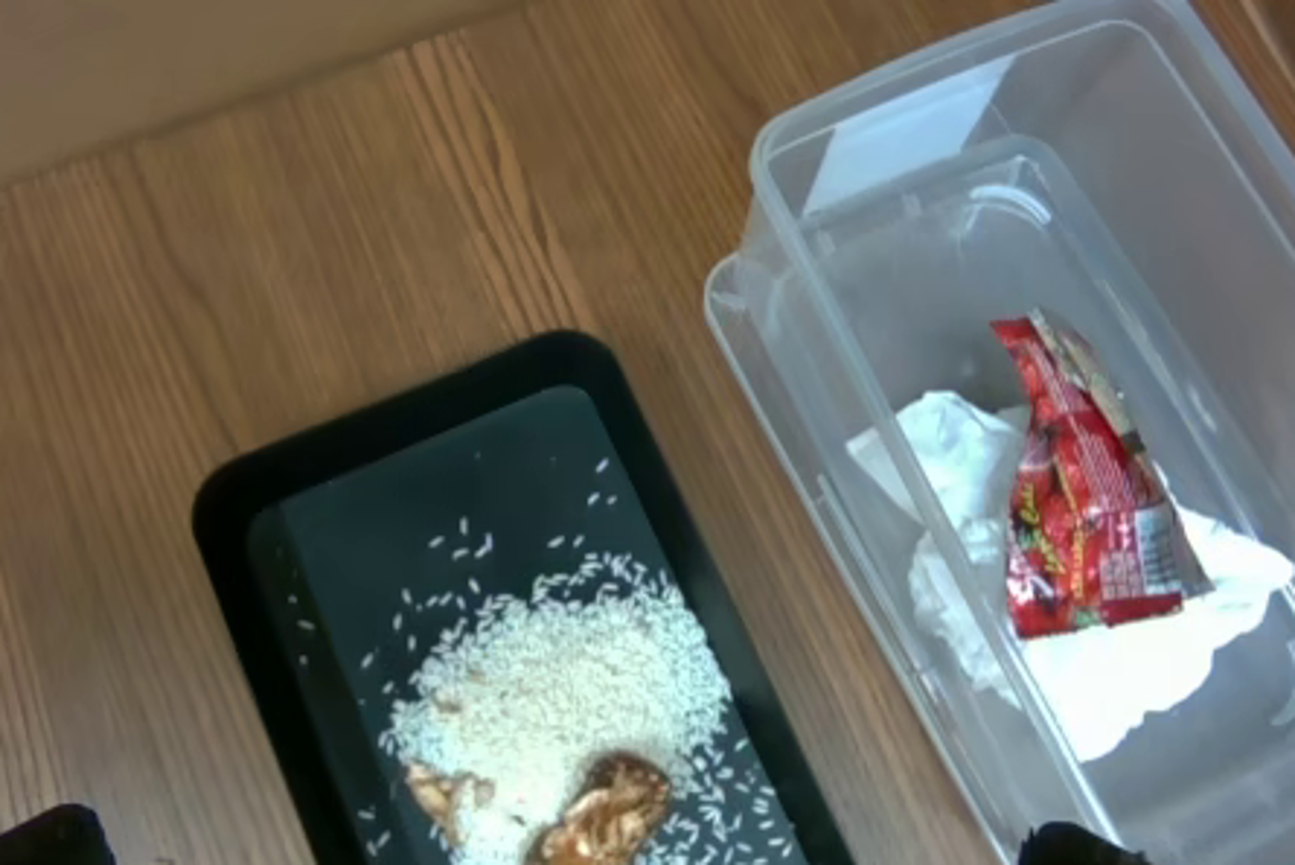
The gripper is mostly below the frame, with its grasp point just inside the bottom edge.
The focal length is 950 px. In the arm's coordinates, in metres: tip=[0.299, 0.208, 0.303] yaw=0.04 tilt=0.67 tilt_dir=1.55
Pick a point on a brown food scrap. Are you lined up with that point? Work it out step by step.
Brown food scrap: pixel (580, 857)
Where the gripper would land if lowered straight down: (531, 766)
Error right in the picture ≈ 0.021 m
Error up in the picture ≈ -0.035 m
Picture right, in the arm's axes = (cos(yaw), sin(yaw)) = (cos(0.04), sin(0.04)) = (0.999, 0.040)
Picture up, in the arm's axes = (-sin(yaw), cos(yaw)) = (-0.040, 0.999)
Move = error right · picture right + error up · picture up = 0.021 · (0.999, 0.040) + (-0.035) · (-0.040, 0.999) = (0.022, -0.034) m
Target = tip + move = (0.299, 0.208) + (0.022, -0.034) = (0.321, 0.174) m
Distance to move = √(0.022² + (-0.034)²) = 0.040 m
Lined up (within 0.02 m)? 0.040 ≥ 0.02, so no
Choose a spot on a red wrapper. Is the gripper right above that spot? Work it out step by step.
Red wrapper: pixel (1104, 569)
Where the gripper would land if lowered straight down: (531, 766)
Error right in the picture ≈ 0.217 m
Error up in the picture ≈ 0.075 m
Picture right, in the arm's axes = (cos(yaw), sin(yaw)) = (cos(0.04), sin(0.04)) = (0.999, 0.040)
Picture up, in the arm's axes = (-sin(yaw), cos(yaw)) = (-0.040, 0.999)
Move = error right · picture right + error up · picture up = 0.217 · (0.999, 0.040) + 0.075 · (-0.040, 0.999) = (0.214, 0.084) m
Target = tip + move = (0.299, 0.208) + (0.214, 0.084) = (0.513, 0.292) m
Distance to move = √(0.214² + 0.084²) = 0.230 m
Lined up (within 0.02 m)? 0.230 ≥ 0.02, so no
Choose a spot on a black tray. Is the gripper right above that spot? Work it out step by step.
Black tray: pixel (484, 449)
Where the gripper would land if lowered straight down: (531, 766)
Error right in the picture ≈ -0.023 m
Error up in the picture ≈ 0.137 m
Picture right, in the arm's axes = (cos(yaw), sin(yaw)) = (cos(0.04), sin(0.04)) = (0.999, 0.040)
Picture up, in the arm's axes = (-sin(yaw), cos(yaw)) = (-0.040, 0.999)
Move = error right · picture right + error up · picture up = -0.023 · (0.999, 0.040) + 0.137 · (-0.040, 0.999) = (-0.028, 0.136) m
Target = tip + move = (0.299, 0.208) + (-0.028, 0.136) = (0.271, 0.344) m
Distance to move = √((-0.028)² + 0.136²) = 0.139 m
Lined up (within 0.02 m)? 0.139 ≥ 0.02, so no
